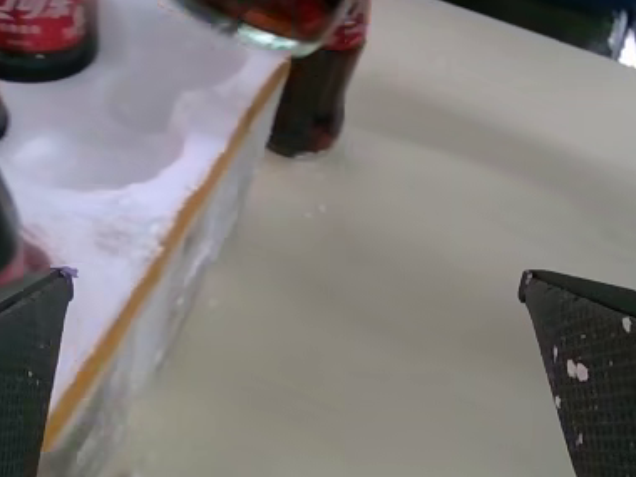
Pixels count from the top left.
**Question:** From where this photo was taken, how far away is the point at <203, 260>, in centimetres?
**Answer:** About 29.8 cm.

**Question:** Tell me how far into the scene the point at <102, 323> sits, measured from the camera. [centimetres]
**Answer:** About 18.4 cm.

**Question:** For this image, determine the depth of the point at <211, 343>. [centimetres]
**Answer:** About 30.0 cm.

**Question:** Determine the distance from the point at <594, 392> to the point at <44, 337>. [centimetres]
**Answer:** About 7.4 cm.

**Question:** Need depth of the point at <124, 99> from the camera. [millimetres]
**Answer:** About 288 mm.

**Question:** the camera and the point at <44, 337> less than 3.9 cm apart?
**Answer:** No.

